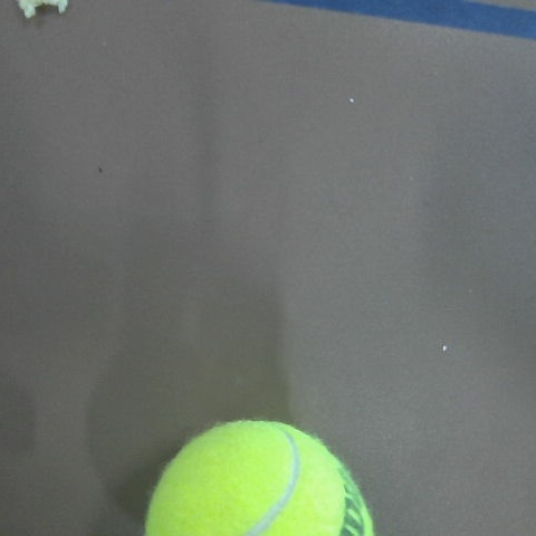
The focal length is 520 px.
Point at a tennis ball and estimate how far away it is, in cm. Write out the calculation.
Pixel: (249, 477)
Endpoints: (161, 478), (351, 478)
Size in the image = 351 - 161 = 190 px
Real size: about 5.9 cm
Distance = focal length * real size / size in the image = 520 * 5.9 / 190 = 16.1 cm
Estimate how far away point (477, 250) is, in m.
0.19
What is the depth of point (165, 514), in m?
0.15
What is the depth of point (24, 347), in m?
0.18
